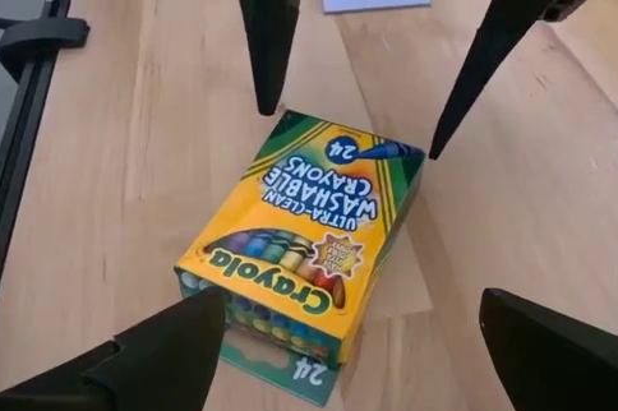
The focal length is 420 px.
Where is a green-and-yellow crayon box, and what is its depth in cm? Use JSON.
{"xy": [291, 244], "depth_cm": 16.4}
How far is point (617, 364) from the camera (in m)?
0.066
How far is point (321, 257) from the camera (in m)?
0.161
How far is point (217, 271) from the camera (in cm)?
15.6
